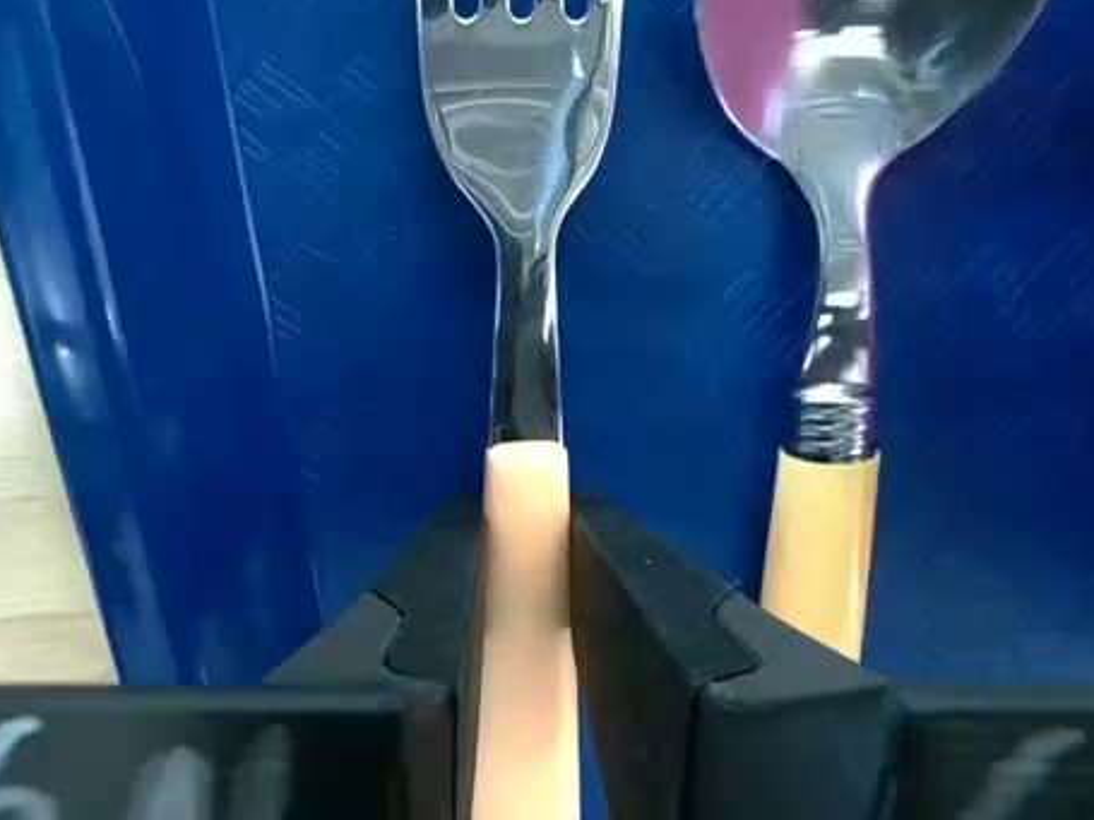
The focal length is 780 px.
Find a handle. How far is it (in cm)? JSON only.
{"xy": [825, 491], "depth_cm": 10.5}
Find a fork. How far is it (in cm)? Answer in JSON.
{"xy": [520, 73], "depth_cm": 8.8}
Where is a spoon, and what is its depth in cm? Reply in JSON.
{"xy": [852, 39], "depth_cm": 8.6}
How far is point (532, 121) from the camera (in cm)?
8.8
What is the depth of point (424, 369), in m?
0.11
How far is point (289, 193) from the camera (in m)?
0.10
